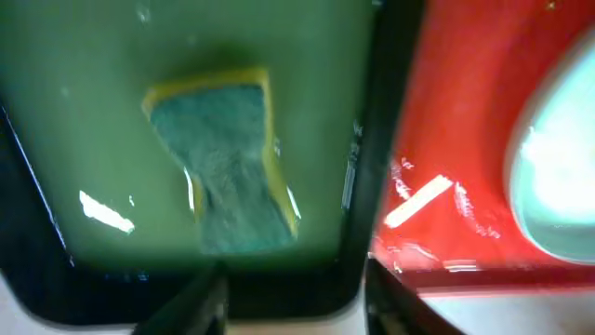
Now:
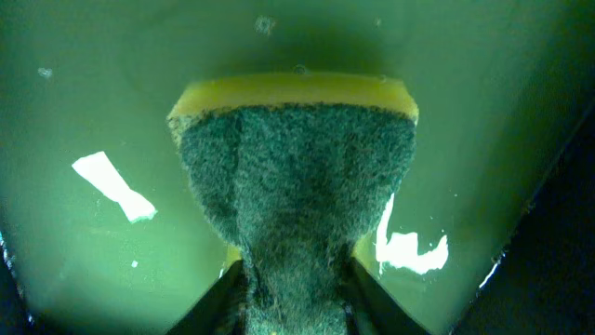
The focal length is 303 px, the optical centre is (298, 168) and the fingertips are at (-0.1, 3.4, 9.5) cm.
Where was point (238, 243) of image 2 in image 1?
[194, 172]
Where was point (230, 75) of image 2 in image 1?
[171, 79]
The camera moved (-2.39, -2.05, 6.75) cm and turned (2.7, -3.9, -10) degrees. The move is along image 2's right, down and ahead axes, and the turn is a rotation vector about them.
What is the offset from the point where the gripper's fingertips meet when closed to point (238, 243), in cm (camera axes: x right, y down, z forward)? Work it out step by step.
Match in image 1: (194, 172)
Lens distortion: small
Corrected for the turn = (194, 172) rotated by (-2.7, 3.9, 10) degrees = (216, 170)
Disparity in y = 170 - 243 = -73 px
Pixels from centre = 170 - 168 = 2 px
Depth = (focal length * move down - pixels from centre * move ahead) / disparity = (303 * (-2.05) - 2 * 6.75) / (-73) = (-621.15 - 13.5) / (-73) = -634.65 / (-73) = 8.7 cm
Right of the camera = (x - centre x) * depth / focal length = (238 - 298) * 8.7 / 303 = -1.7 cm
Down from the camera = (y - centre y) * depth / focal length = (243 - 168) * 8.7 / 303 = 2.2 cm
From the fingertips = (right, down, depth) - fingertips = (-1.7, 2.2, 8.7) - (-0.1, 3.4, 9.5) = (-1.6, -1.2, -0.8) cm
Would closing now pinch that exact spot? maybe
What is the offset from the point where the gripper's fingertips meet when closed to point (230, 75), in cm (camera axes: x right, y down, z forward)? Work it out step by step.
Match in image 1: (171, 79)
Lens distortion: small, but there's too little parallax to triangulate reliably
Estimated depth ~ 7.8 cm
Right of the camera = (x - centre x) * depth / focal length = (230 - 298) * 7.8 / 303 = -1.8 cm
Down from the camera = (y - centre y) * depth / focal length = (75 - 168) * 7.8 / 303 = -2.4 cm
From the fingertips = (right, down, depth) - fingertips = (-1.8, -2.4, 7.8) - (-0.1, 3.4, 9.5) = (-1.7, -5.8, -1.7) cm
Would closing now pinch that exact spot? no
